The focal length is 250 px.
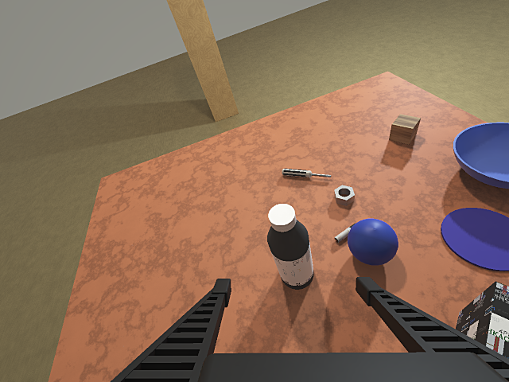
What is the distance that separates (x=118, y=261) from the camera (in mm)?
489

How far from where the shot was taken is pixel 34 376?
3.767 ft

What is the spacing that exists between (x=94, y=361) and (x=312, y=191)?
1.493ft

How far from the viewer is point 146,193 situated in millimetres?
613

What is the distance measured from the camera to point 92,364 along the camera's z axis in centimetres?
37.1

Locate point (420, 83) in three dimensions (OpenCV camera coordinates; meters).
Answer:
(1.305, -0.842, 1.952)

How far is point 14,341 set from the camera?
129.3 cm

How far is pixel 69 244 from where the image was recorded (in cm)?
168.1

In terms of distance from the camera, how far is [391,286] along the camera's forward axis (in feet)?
1.135

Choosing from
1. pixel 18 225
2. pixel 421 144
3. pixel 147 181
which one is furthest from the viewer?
pixel 18 225

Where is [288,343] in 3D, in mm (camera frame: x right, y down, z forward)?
(46, 203, 330)

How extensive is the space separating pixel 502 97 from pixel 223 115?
79.82 inches

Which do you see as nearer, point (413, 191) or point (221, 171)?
point (413, 191)

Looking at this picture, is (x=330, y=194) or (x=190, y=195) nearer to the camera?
(x=330, y=194)

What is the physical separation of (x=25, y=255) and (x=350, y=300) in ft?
7.255

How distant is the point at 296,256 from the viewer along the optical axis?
0.299 m

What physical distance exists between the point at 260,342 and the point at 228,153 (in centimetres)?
43.6
